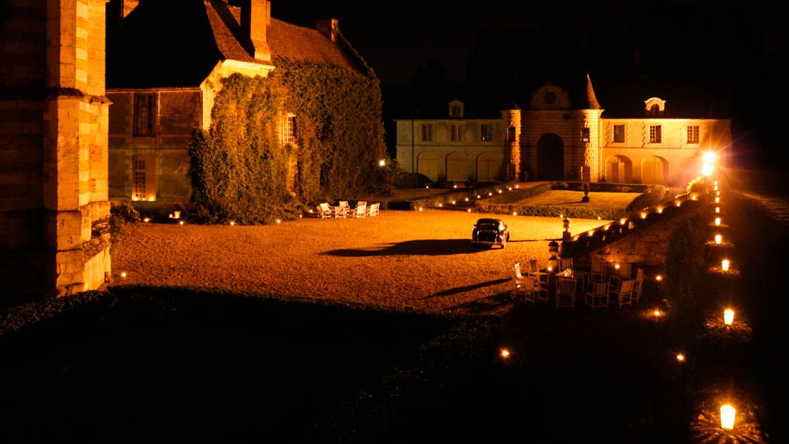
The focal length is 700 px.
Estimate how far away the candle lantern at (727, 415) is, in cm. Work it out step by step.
Endpoints: (728, 404), (728, 430)
Actual size ≈ 22.6 cm
Size in pixels = 430 - 404 = 26 px
Depth = focal length × actual size / size in pixels = 700 × 22.6 / 26 = 608.5 cm
